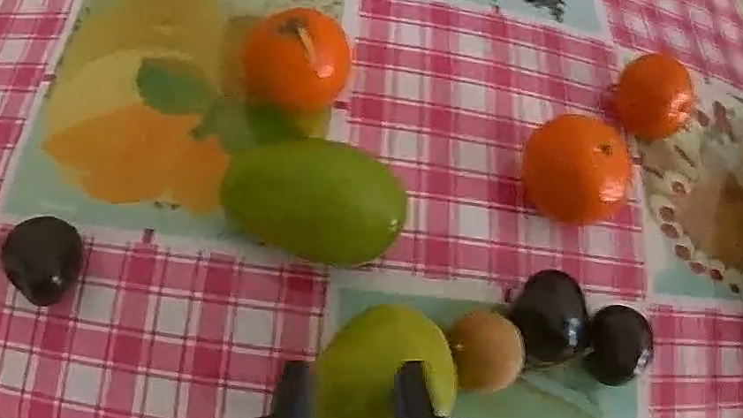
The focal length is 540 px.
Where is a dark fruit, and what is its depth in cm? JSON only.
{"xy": [619, 335], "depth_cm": 16.1}
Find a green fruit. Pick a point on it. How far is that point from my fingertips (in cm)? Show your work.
Where the fingertips would meet: pixel (345, 373), depth ≈ 13.1 cm
Green fruit: pixel (320, 199), depth ≈ 14.8 cm
Ahead = object depth − fingertip depth = 14.8 − 13.1 = 1.7 cm
Right of the fingertips ≈ -0.7 cm
Down from the fingertips ≈ -4.4 cm
Distance = √(ahead² + right² + down²) = √(1.7² + (-0.7)² + (-4.4)²) = 4.8 cm
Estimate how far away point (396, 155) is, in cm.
19.0
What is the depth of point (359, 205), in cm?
14.9
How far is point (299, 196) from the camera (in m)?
0.15
